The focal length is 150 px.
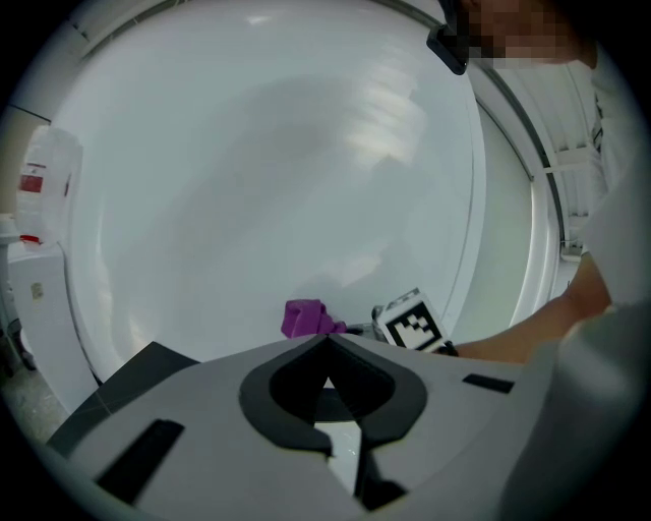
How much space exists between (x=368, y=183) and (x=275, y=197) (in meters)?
0.192

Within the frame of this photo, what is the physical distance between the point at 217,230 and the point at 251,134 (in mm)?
205

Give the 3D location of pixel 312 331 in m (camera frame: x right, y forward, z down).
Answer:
(-0.021, 0.221, 0.108)

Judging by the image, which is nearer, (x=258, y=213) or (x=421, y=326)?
(x=421, y=326)

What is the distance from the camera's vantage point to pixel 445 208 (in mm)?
344

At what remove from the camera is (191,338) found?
0.273 m

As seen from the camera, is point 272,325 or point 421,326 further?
point 272,325

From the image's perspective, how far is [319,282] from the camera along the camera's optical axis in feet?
1.008

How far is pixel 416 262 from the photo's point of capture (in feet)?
1.134

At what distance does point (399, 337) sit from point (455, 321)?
0.470 metres

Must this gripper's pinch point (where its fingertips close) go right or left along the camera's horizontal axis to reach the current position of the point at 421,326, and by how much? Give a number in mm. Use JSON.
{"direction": "right", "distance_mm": 98}

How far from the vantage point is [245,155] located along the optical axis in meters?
0.245

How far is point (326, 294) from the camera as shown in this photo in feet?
1.028

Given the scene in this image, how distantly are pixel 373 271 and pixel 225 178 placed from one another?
14.12 inches

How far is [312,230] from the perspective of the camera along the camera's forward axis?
29.0 centimetres

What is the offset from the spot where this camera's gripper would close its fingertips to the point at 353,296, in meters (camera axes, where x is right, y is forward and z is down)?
(0.051, 0.216, 0.026)

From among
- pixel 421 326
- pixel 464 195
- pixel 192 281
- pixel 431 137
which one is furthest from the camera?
pixel 464 195

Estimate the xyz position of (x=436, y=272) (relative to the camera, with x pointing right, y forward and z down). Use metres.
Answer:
(0.301, 0.365, 0.033)

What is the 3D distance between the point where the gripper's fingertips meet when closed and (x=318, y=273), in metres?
0.197

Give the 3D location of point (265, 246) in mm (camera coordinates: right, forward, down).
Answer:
(-114, 278, -25)

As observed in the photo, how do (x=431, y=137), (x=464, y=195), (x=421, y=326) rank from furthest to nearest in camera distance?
(x=464, y=195) > (x=431, y=137) > (x=421, y=326)

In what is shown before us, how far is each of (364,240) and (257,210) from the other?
219 mm

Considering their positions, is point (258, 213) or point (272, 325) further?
point (272, 325)

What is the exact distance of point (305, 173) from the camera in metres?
0.271

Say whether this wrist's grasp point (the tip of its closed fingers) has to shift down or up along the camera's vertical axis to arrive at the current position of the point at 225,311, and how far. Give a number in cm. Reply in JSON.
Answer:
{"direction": "down", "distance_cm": 5.6}

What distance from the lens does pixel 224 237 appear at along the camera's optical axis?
26.1 cm

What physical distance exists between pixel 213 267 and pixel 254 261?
0.089 metres
